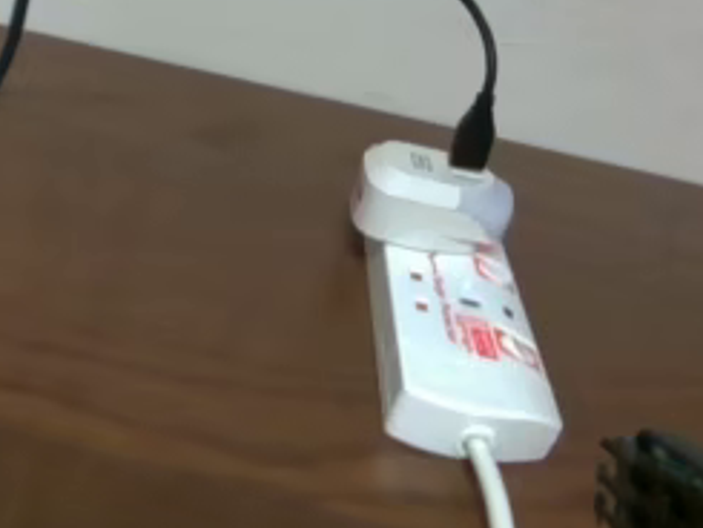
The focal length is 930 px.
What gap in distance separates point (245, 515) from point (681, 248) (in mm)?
353

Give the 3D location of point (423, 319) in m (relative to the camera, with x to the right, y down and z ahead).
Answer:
(0.027, 0.022, 0.401)

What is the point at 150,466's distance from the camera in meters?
0.32

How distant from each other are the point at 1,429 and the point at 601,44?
18.35 inches

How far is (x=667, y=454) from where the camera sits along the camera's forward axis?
95 millimetres

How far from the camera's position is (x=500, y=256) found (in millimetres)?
472

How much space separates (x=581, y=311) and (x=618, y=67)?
0.22m

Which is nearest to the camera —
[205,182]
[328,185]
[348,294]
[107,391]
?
[107,391]

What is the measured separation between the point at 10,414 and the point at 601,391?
25.4 cm

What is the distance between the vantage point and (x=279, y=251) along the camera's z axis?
455 millimetres

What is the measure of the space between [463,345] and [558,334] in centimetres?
8.9

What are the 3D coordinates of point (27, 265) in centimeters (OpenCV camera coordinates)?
(-13.9, 0.2, 38.7)

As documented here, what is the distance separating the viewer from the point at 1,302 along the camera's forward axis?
1.189 ft

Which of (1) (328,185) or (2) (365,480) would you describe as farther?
(1) (328,185)

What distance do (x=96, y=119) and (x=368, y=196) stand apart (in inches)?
6.97

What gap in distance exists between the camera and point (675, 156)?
2.236ft

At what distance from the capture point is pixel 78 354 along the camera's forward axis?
352mm

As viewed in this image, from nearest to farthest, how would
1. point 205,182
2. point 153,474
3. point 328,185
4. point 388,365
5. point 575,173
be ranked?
point 153,474 → point 388,365 → point 205,182 → point 328,185 → point 575,173

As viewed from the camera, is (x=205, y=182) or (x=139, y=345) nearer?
(x=139, y=345)

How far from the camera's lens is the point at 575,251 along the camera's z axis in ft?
1.77

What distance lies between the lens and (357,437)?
1.198 ft

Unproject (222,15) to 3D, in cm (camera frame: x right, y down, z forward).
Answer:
(-8.3, -16.1, 59.3)

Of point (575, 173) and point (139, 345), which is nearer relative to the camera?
point (139, 345)
